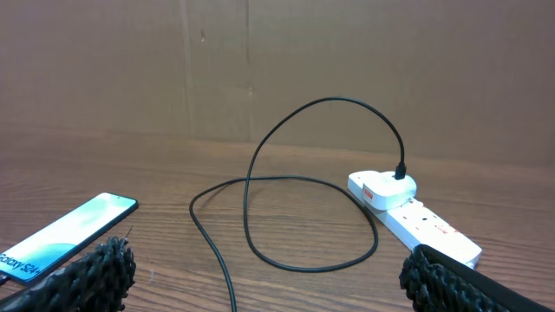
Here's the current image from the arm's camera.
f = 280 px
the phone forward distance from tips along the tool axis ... 6.7 inches
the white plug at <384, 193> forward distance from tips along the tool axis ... 9.7 inches
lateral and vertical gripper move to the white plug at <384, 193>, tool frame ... right by 5.7 inches / down by 5.1 inches
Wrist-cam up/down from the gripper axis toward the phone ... down
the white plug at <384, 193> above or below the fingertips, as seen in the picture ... above
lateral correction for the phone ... left
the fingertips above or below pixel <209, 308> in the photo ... above
